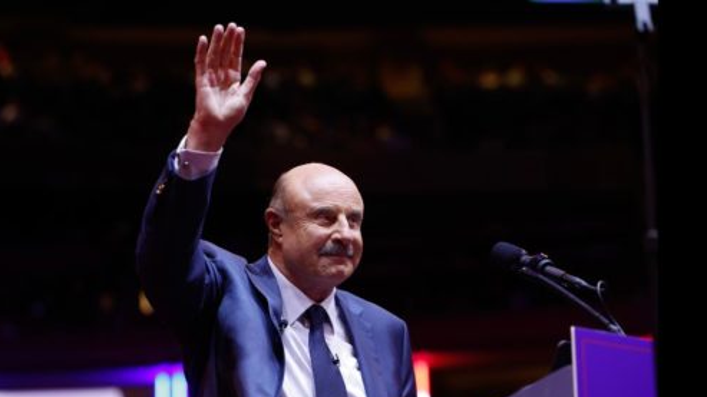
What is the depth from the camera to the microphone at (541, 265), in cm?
442.2
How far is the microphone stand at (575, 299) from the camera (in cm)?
421.9
